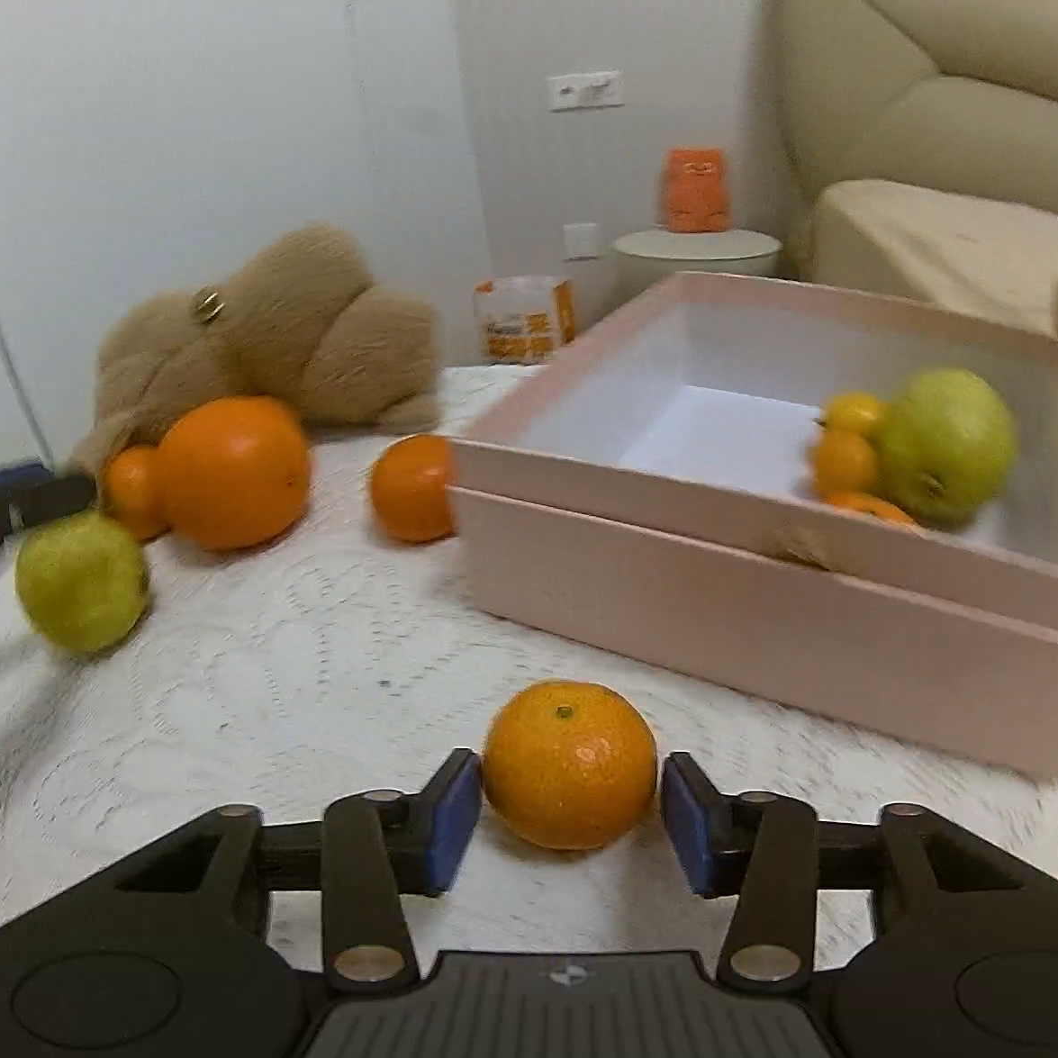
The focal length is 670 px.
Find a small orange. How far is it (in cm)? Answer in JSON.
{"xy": [407, 477], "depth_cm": 25.6}
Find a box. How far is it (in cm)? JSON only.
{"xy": [637, 510], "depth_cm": 17.4}
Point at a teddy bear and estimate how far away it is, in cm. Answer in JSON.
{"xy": [302, 327], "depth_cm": 30.4}
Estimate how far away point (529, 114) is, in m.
1.264
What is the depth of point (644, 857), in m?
0.160
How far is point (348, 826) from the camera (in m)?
0.086
